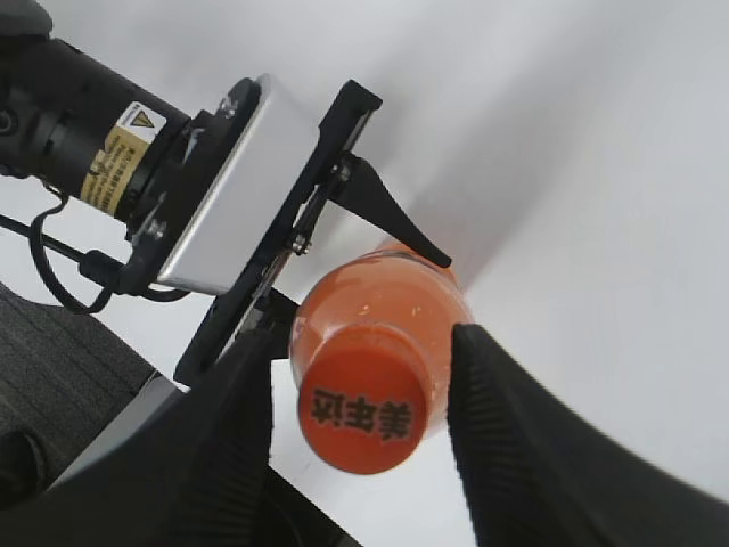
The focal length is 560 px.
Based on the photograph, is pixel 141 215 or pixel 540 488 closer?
pixel 540 488

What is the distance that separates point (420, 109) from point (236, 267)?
0.21 metres

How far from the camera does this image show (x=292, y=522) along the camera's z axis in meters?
0.47

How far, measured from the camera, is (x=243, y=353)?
103 millimetres

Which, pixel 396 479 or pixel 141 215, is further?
pixel 396 479

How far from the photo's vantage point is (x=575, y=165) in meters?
0.34

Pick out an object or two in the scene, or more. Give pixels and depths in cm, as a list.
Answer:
- cap (363, 417): 11.7 cm

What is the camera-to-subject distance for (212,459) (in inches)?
3.09

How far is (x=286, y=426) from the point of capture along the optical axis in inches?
14.59

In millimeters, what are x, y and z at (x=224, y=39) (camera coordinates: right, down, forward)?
(-93, -139, 367)

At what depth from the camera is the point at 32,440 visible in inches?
48.04

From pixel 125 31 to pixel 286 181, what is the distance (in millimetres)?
271

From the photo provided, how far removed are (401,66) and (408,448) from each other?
0.922 feet

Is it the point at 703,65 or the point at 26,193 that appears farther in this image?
the point at 26,193

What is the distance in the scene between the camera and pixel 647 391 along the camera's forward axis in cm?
33.6

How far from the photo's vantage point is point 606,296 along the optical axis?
0.34m

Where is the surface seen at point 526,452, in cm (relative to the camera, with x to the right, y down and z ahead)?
(2.1, 2.6, 7.4)

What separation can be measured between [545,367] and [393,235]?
145mm
